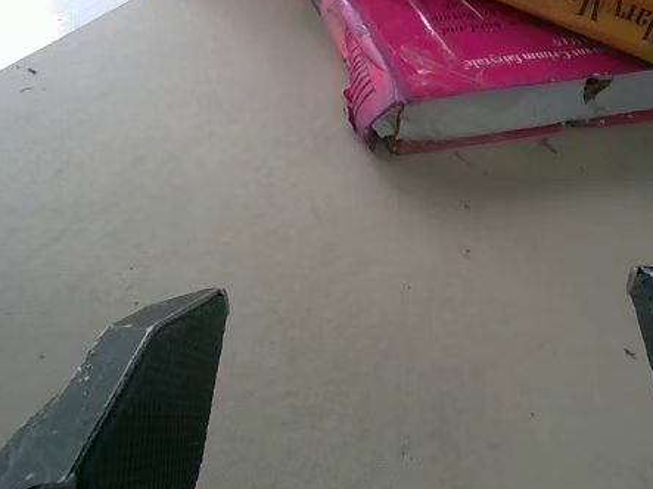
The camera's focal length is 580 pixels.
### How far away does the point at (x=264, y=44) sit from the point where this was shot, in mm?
~226 millimetres

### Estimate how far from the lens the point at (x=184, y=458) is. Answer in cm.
~8.0 centimetres

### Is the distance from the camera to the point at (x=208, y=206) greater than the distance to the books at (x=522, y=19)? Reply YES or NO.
NO

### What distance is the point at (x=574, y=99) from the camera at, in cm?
~20.3 centimetres

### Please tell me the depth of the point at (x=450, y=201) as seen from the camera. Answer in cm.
~18.4 centimetres

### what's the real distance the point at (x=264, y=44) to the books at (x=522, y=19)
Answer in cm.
~9.6 centimetres

